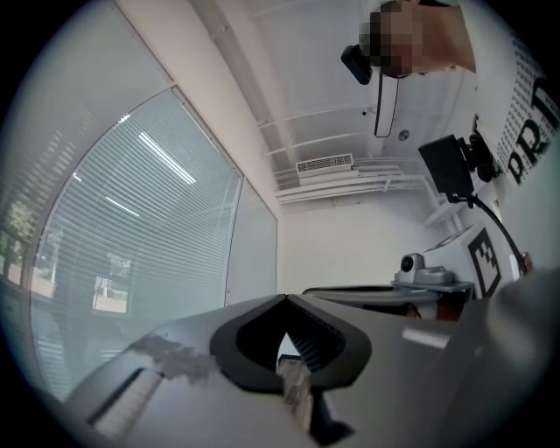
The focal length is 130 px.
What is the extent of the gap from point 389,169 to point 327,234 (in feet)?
5.832

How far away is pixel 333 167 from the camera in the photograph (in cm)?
219.1

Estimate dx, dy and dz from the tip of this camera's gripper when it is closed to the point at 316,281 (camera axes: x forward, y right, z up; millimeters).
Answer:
(2006, 559, -911)

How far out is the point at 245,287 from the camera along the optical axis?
1.319 m

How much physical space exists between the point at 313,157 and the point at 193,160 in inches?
87.17

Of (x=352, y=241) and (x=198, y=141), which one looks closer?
(x=198, y=141)

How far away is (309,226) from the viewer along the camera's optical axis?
250.4 centimetres

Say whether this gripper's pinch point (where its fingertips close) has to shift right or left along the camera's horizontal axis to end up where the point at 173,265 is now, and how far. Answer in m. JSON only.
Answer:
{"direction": "left", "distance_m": 0.636}

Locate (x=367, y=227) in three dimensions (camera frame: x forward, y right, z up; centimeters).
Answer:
(220.0, 157.0, -5.7)

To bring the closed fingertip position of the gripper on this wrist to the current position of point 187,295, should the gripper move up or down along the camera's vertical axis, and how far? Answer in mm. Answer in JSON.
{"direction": "down", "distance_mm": 391}

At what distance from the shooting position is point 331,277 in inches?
81.99

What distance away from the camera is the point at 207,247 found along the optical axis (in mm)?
915

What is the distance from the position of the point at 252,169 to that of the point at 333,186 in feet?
4.904

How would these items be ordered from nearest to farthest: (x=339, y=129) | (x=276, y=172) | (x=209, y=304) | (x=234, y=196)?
(x=209, y=304), (x=234, y=196), (x=339, y=129), (x=276, y=172)

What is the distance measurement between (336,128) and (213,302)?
9.379 ft

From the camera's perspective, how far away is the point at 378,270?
1.914 m

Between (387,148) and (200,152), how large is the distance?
3.000 metres

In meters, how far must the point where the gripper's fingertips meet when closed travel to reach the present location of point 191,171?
1.044

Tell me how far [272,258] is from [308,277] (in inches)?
27.77

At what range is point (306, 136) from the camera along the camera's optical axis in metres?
2.048

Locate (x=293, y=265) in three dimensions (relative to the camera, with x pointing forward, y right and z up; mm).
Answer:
(2299, 189, -730)

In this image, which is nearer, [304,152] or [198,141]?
[198,141]

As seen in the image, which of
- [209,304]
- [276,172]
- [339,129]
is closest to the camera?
[209,304]

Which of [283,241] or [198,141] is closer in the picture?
[198,141]

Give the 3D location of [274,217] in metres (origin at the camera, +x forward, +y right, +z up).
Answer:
(2.442, -0.161, 0.138)

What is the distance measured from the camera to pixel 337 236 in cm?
229.9

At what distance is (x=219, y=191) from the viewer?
3.595ft
